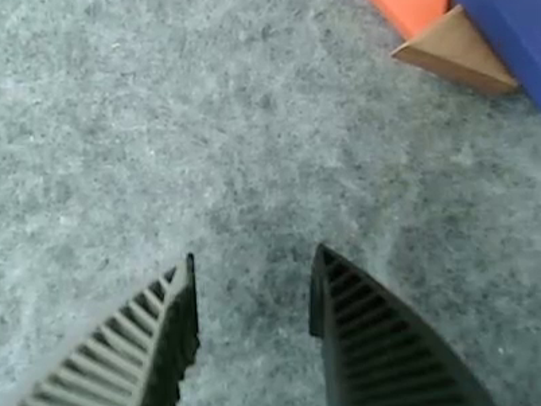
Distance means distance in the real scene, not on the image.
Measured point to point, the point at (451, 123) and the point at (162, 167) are 7.1cm apart.
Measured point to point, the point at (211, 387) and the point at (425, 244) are 6.1cm apart.
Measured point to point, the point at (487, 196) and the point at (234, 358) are 7.1cm apart.
